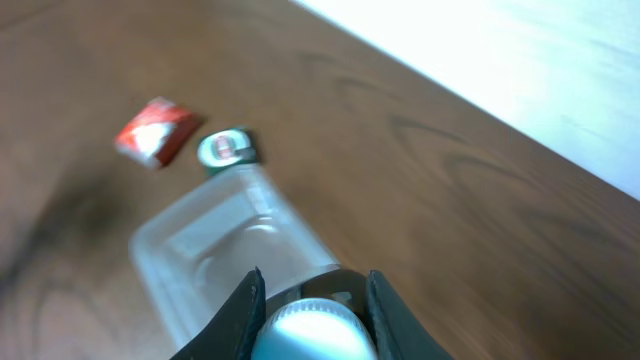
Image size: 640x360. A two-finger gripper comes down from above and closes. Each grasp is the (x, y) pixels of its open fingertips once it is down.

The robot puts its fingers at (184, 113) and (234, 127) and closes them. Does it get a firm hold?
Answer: No

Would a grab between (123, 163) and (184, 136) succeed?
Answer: No

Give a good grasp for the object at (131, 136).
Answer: [[124, 151], [185, 148]]

